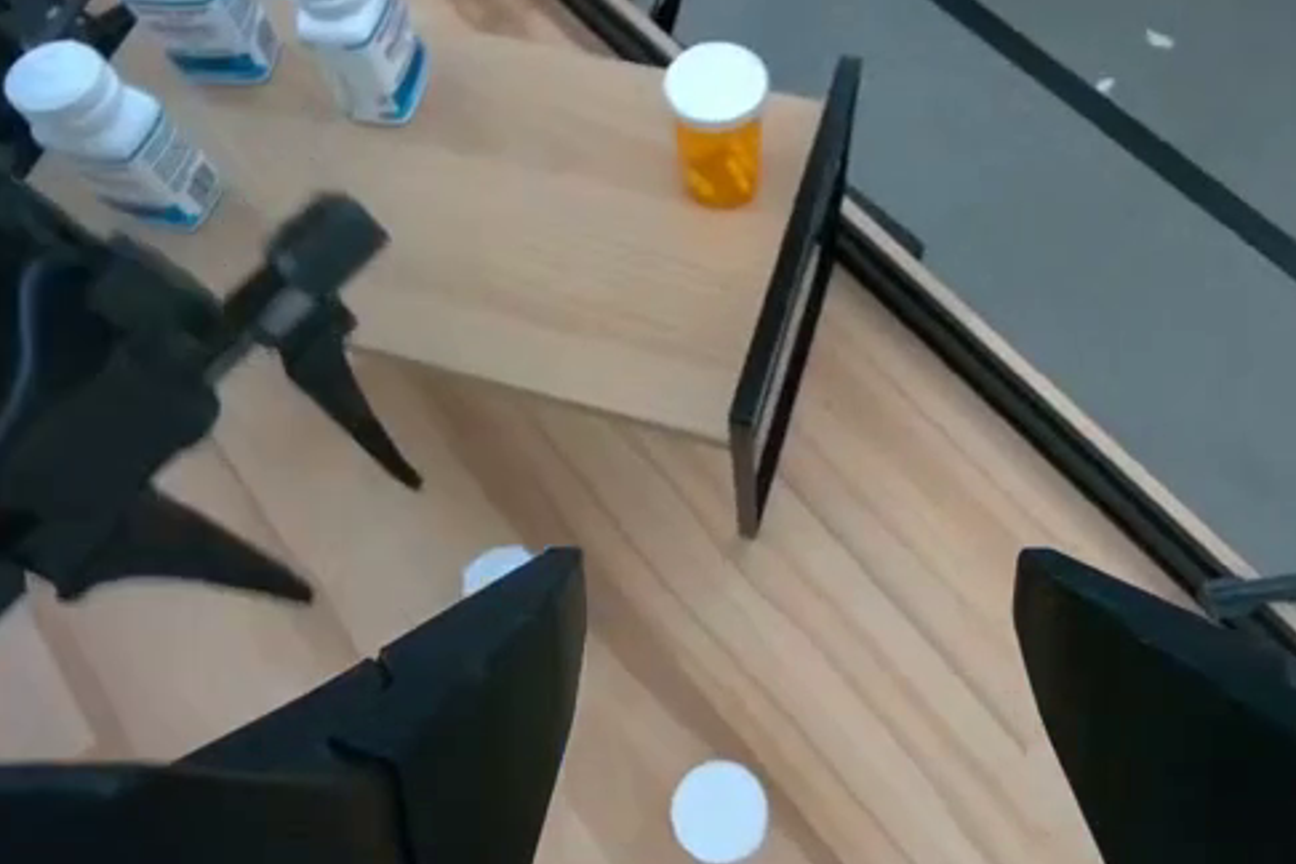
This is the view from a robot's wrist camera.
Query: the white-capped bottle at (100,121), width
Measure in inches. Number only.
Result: 1.8
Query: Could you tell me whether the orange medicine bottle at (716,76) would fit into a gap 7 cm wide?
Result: yes
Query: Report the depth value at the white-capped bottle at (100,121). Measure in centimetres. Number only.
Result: 37.4
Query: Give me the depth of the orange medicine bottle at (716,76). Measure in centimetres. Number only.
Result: 37.2
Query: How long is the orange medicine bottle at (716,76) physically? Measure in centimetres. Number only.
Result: 7.4
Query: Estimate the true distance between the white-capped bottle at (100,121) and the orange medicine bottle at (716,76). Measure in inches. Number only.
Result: 10.6
